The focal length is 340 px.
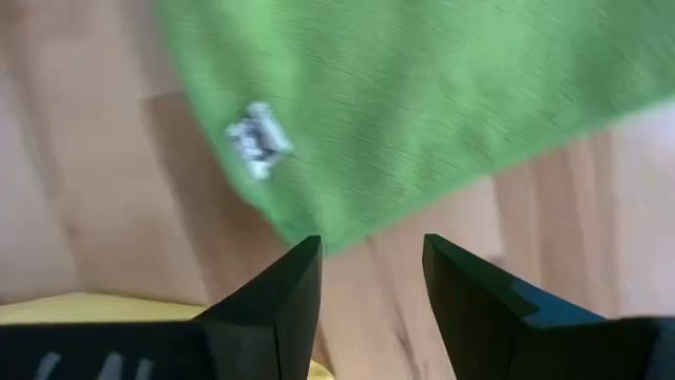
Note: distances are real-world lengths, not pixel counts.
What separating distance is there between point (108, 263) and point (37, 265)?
0.095ft

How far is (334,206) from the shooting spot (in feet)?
0.47

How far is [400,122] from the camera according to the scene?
13.7 centimetres

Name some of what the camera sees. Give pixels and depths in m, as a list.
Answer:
- white tag (256, 135): 0.132 m

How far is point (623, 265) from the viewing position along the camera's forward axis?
0.15 m

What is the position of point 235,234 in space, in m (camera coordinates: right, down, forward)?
(-0.044, 0.018, 0.142)

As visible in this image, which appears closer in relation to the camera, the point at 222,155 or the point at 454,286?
the point at 454,286

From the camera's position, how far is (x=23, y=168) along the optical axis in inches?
5.27

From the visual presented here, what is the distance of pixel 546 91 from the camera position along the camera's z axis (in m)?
0.14

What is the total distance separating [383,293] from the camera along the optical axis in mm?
150

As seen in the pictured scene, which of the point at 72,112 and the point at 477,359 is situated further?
the point at 72,112

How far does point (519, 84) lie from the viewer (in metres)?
0.14

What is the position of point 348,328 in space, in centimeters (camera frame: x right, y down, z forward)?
(0.4, 6.1, 15.2)

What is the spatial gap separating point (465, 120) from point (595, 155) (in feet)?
0.19

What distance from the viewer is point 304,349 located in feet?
0.26

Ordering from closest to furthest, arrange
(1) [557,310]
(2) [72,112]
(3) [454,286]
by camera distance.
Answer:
(1) [557,310] < (3) [454,286] < (2) [72,112]

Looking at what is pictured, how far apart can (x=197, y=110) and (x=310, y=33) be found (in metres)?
0.05

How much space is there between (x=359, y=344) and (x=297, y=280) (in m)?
0.10
